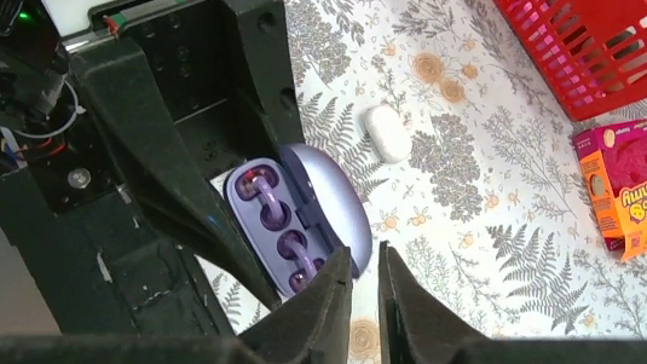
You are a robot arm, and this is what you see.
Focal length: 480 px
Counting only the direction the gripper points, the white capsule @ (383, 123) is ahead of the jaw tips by 0.318 m.
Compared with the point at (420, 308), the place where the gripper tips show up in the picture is higher.
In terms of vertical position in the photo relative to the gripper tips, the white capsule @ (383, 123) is further up.
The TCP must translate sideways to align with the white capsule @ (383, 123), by 0.016 m to the right.
